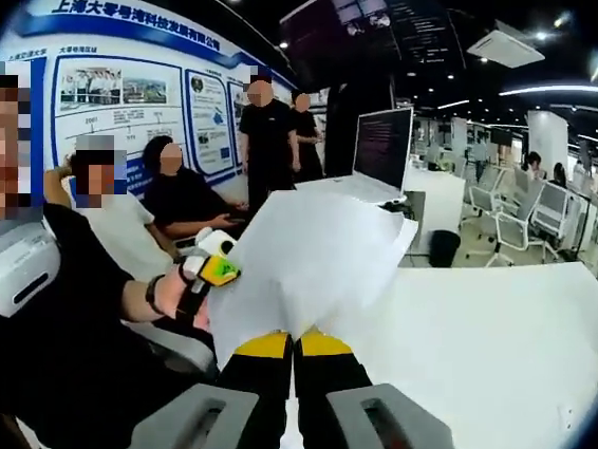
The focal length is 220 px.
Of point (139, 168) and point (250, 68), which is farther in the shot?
point (250, 68)

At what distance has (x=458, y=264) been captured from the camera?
1619mm

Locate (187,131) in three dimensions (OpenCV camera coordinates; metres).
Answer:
(-0.950, -0.810, 1.624)

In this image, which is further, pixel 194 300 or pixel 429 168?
pixel 429 168

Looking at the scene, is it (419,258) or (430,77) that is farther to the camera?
(430,77)

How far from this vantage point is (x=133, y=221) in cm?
75.3

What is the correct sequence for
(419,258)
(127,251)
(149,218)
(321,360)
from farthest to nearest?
1. (419,258)
2. (149,218)
3. (127,251)
4. (321,360)

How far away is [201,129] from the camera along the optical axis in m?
1.81

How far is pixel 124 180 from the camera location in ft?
3.48

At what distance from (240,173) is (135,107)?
1586 millimetres

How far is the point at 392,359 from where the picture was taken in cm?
27.0

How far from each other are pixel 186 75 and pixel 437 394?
2.34 m

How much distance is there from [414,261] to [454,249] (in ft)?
1.28

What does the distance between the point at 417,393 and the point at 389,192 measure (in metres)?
0.48

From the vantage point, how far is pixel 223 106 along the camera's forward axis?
211.5cm

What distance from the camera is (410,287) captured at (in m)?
0.42

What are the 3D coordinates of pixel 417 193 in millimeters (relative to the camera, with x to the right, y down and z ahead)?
(998, -262, 1669)

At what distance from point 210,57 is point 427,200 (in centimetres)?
256.0

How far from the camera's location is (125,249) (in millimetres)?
649

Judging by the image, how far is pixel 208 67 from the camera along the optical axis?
174.3 centimetres

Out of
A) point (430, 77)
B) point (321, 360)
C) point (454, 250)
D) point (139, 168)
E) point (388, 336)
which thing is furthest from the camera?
point (430, 77)

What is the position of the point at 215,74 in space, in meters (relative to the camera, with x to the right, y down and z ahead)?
(-0.886, -1.629, 1.874)

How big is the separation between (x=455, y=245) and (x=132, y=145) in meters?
2.52
